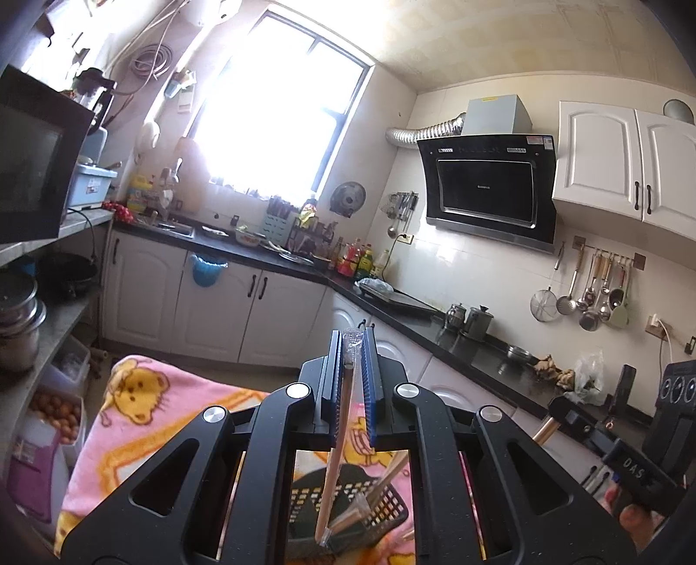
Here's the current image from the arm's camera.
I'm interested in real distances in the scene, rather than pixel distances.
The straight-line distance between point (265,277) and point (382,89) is 1.98 metres.
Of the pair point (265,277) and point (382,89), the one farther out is point (382,89).
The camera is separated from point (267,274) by 1.38 metres.
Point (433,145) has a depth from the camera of 1.42 metres.
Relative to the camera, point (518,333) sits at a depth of 1.15 metres.
